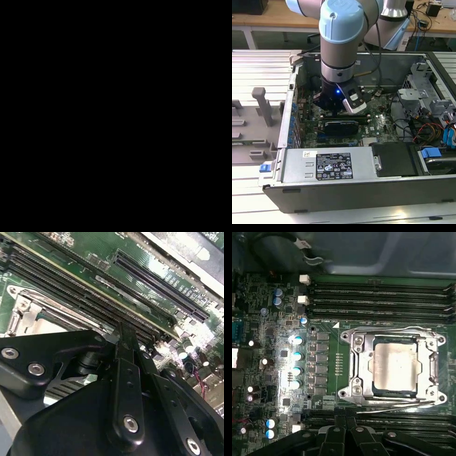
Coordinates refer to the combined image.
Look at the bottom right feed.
Query: Could you estimate how far the cpu seen at x=395, y=366 is from the camera? No need to be exact.
Result: About 18 cm from the camera.
Query: depth of the green motherboard seen at x=269, y=325
No need to be exact.
Result: It's 18 cm away.
Query: distance from camera to point x=294, y=413? No need to be exact.
Result: It's roughly 16 cm from the lens.
